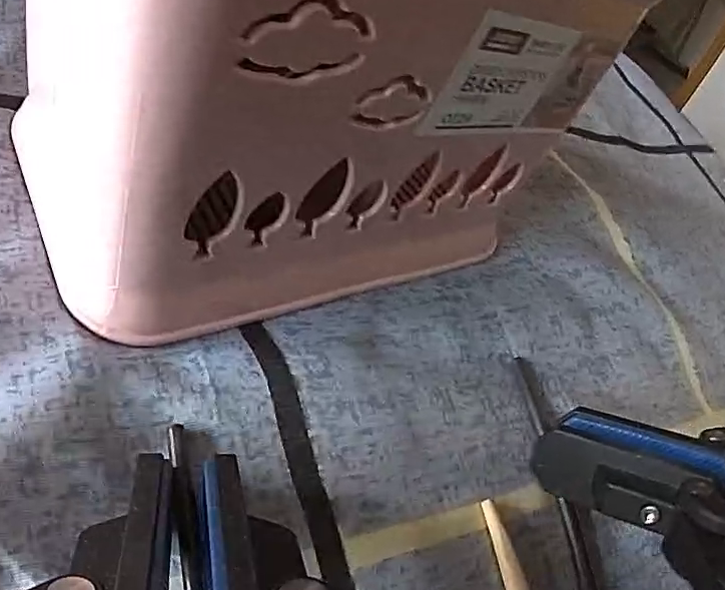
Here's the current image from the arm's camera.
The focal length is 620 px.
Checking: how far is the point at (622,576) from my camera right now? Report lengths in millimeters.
roughly 155 millimeters

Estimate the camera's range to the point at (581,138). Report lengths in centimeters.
roughly 29 centimeters

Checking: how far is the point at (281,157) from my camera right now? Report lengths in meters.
roughly 0.12 meters

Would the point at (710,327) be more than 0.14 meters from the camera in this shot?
yes

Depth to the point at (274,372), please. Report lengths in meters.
roughly 0.15 meters

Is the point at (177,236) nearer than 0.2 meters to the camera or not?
yes

